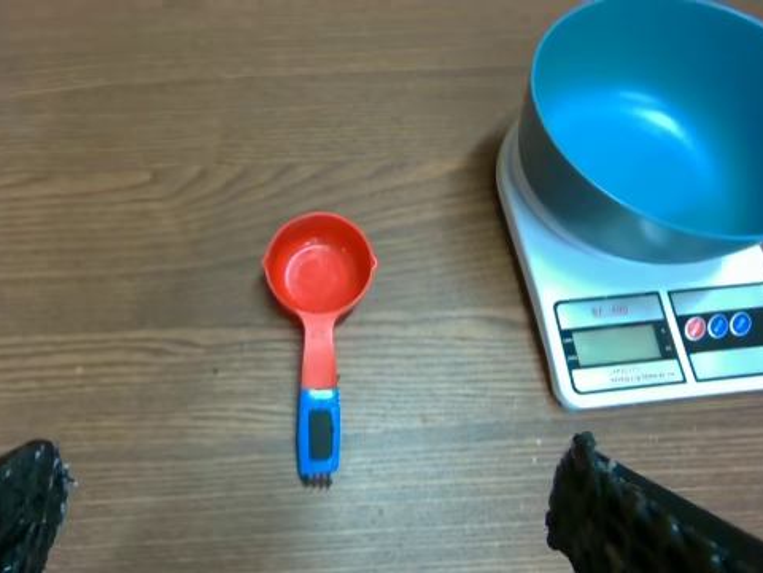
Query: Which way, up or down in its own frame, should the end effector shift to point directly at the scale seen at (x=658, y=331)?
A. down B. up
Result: A
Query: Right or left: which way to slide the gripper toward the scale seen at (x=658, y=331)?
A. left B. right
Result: B
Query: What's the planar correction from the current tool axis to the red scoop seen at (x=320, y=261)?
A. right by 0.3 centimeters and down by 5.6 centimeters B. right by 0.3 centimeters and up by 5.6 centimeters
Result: A
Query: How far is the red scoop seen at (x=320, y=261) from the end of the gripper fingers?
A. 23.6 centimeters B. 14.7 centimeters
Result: A
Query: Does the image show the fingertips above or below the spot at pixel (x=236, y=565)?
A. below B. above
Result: B
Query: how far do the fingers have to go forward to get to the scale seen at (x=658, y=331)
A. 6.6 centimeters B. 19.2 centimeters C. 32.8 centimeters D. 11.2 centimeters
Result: B
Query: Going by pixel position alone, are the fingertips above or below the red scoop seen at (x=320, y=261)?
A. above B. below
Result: B
